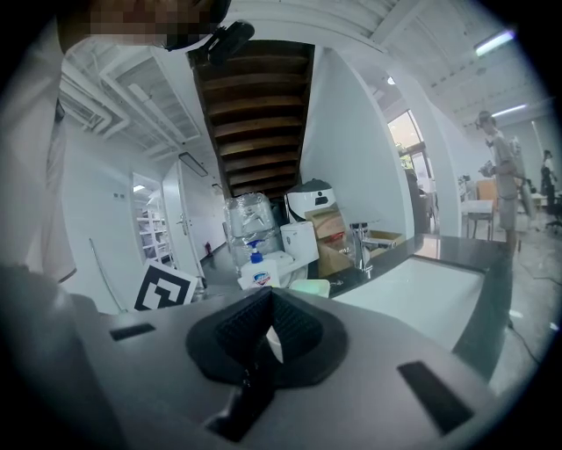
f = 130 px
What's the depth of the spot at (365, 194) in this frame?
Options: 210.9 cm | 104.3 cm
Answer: 104.3 cm
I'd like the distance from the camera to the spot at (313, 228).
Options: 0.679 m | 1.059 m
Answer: 1.059 m
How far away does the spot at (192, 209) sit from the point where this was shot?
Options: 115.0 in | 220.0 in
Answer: 115.0 in
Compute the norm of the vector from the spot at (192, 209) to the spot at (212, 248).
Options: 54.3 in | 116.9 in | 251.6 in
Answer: 54.3 in
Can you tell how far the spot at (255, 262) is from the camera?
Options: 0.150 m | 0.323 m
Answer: 0.323 m
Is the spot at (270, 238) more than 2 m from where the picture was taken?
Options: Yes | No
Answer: No
